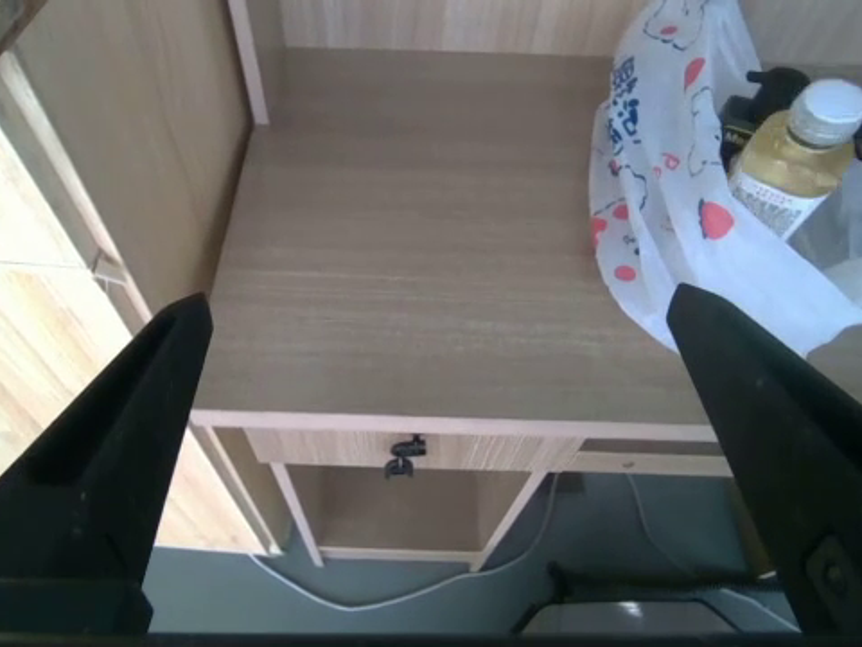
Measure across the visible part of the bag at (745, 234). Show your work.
Real size ≈ 28.1 cm
Edge pixels: (612, 76), (832, 337)
Size in pixels = sqrt((832 - 612)^2 + (337 - 76)^2) = 341 px
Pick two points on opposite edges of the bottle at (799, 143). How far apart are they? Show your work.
Real size ≈ 6.4 cm
Edge pixels: (771, 117), (839, 181)
Size in pixels = sqrt((839 - 771)^2 + (181 - 117)^2) = 93 px
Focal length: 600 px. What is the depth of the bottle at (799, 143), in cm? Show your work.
Depth = focal length * real size / size in pixels = 600 * 6.4 / 93 = 41.3 cm
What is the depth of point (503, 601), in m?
1.04
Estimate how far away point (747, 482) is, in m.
0.10
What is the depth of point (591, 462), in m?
0.56
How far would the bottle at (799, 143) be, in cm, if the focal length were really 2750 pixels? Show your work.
Depth = focal length * real size / size in pixels = 2750 * 6.4 / 93 = 189.2 cm
